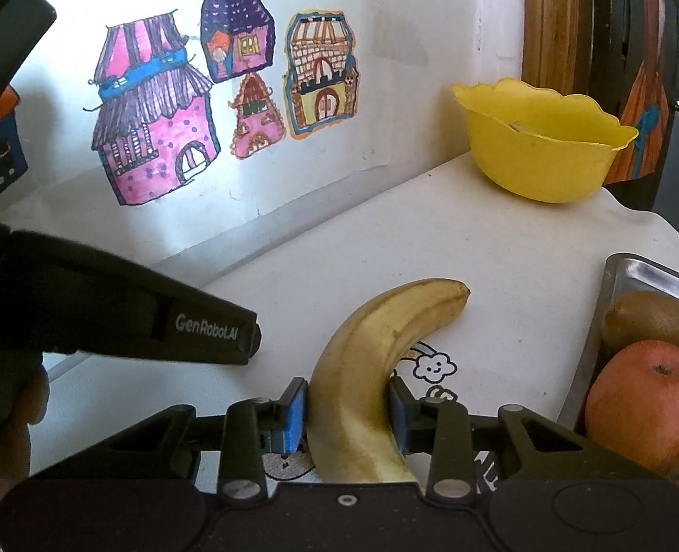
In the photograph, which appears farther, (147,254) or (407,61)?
(407,61)

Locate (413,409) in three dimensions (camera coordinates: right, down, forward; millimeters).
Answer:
(21, 38, 97)

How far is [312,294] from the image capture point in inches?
9.29

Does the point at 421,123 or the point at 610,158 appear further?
the point at 421,123

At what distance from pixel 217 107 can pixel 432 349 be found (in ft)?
0.640

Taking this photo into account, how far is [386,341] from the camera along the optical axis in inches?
5.49

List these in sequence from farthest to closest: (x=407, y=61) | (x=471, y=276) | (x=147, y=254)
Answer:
1. (x=407, y=61)
2. (x=471, y=276)
3. (x=147, y=254)

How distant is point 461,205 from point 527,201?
87 mm

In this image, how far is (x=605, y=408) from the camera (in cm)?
11.7

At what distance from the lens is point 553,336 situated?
0.195m

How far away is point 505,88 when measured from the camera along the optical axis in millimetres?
399

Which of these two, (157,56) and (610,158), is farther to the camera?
(610,158)

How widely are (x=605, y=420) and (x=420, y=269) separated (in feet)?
0.538

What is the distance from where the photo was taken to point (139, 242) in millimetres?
192

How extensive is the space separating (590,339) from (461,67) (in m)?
0.394

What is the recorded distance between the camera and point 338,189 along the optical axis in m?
0.320

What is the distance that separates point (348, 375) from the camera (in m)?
0.125

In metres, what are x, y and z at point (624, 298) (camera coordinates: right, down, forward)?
(0.159, 0.010, 0.154)

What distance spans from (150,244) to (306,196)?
0.449 ft

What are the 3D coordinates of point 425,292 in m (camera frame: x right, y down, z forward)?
(0.040, 0.007, 0.162)

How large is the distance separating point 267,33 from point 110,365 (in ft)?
0.786

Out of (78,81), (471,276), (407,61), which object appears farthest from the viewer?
(407,61)

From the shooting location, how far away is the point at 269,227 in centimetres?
27.6
